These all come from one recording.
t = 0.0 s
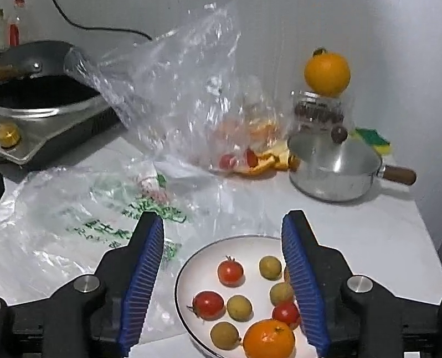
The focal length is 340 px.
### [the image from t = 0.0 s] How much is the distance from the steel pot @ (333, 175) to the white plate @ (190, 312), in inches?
11.9

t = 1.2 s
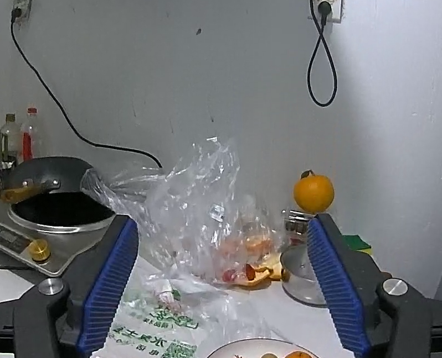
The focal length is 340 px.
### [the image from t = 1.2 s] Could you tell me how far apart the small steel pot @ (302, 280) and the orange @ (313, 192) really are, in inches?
8.8

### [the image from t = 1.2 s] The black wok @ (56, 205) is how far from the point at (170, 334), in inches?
15.1

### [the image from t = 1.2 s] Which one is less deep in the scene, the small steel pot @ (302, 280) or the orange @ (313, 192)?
small steel pot

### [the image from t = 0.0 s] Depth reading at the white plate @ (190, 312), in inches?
12.4

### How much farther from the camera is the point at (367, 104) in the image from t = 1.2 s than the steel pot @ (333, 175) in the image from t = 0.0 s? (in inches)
12.2

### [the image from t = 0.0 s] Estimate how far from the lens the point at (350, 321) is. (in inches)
2.8

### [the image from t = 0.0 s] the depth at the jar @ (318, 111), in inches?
26.7

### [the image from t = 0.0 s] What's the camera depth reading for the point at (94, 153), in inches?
23.9

